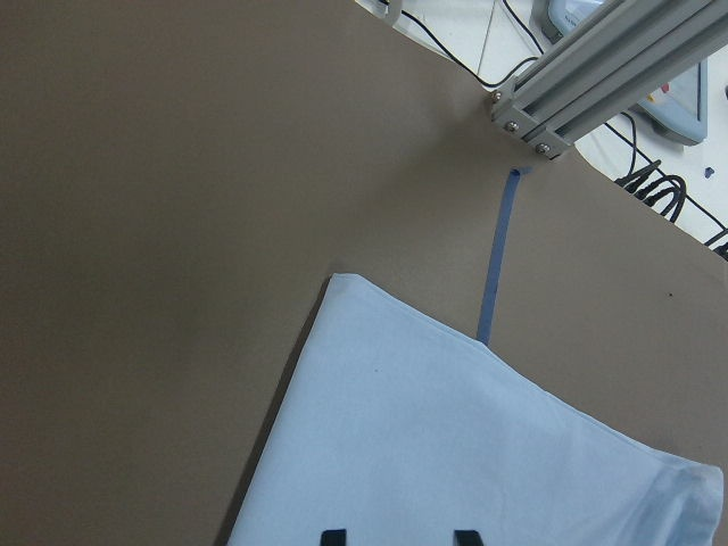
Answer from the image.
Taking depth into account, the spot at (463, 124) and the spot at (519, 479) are 249 millimetres apart.
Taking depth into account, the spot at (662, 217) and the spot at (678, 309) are 89 millimetres apart.
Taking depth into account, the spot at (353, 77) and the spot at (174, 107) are 125 millimetres apart.
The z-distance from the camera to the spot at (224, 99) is 306 millimetres.
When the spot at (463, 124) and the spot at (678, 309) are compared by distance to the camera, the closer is the spot at (463, 124).
